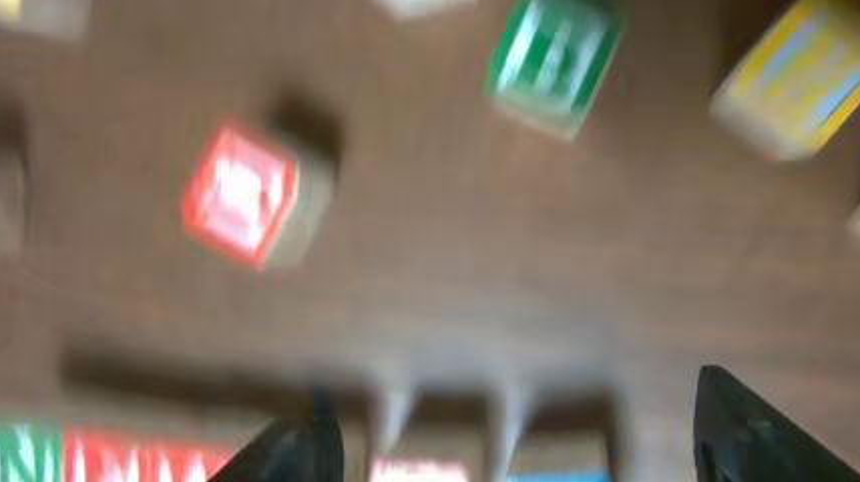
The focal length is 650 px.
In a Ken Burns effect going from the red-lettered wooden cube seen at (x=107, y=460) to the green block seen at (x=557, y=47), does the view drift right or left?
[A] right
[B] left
[A]
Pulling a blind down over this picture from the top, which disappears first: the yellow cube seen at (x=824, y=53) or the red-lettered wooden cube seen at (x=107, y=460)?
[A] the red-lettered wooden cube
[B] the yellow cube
[B]
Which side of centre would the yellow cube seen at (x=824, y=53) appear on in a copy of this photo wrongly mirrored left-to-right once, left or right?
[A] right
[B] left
[B]
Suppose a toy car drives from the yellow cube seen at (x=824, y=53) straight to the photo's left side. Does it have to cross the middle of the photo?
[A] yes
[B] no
[A]
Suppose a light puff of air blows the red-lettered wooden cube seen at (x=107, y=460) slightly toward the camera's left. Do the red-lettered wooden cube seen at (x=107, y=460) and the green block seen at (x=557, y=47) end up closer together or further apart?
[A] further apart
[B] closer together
[A]
